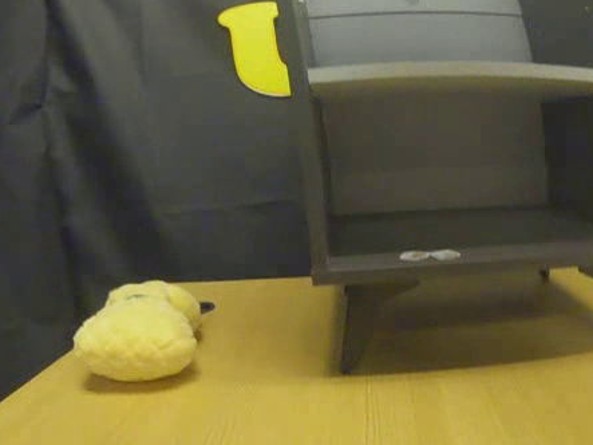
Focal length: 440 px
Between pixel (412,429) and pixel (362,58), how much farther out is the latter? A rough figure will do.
approximately 12 inches
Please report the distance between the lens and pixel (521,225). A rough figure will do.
approximately 19 inches
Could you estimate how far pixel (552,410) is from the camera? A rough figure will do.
approximately 11 inches
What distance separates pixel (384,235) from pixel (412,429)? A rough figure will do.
approximately 10 inches
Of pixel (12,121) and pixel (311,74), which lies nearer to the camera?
pixel (311,74)
